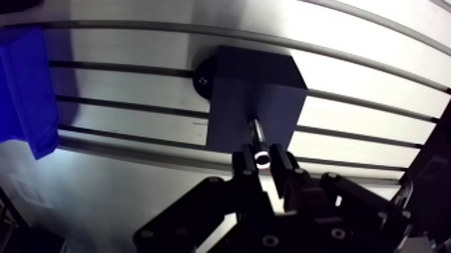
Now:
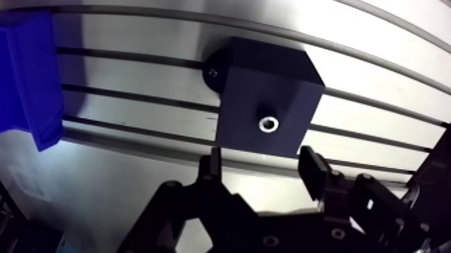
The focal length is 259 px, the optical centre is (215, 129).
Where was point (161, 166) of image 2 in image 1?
[153, 171]
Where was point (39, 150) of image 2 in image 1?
[37, 158]
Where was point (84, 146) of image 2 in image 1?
[80, 153]
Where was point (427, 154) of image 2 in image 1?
[418, 150]
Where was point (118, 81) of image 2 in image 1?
[108, 91]
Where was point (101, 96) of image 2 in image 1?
[93, 106]
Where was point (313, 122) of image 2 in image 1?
[299, 123]
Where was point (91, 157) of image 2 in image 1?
[87, 164]
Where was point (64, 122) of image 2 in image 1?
[59, 131]
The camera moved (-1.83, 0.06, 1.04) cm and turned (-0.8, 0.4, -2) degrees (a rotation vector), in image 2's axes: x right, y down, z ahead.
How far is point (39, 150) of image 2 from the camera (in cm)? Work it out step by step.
Match in image 1: (37, 158)
Lens distortion: too large to triangulate
Depth by eye ≈ 24.7 cm
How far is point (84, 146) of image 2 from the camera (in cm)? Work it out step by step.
Match in image 1: (80, 153)
Lens distortion: too large to triangulate
Depth by eye ≈ 32.4 cm
